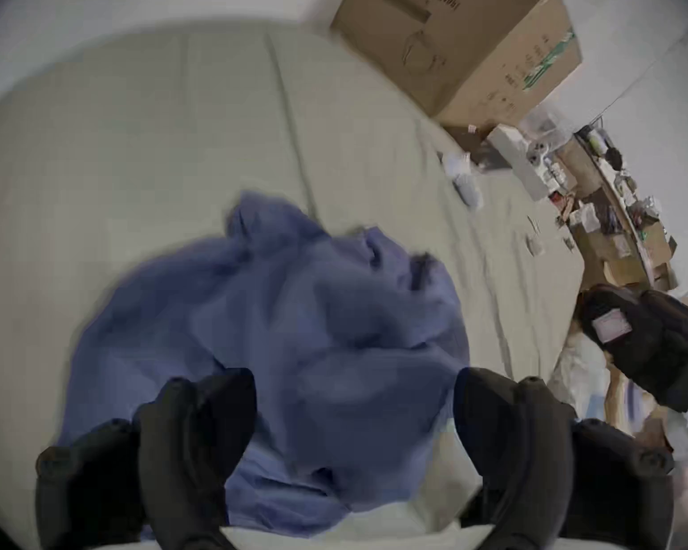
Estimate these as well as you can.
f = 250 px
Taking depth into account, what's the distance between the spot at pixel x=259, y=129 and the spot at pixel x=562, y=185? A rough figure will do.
Approximately 121 cm

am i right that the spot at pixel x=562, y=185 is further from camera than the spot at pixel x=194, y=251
Yes

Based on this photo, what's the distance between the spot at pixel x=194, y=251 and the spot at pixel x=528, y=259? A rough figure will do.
Approximately 59 cm

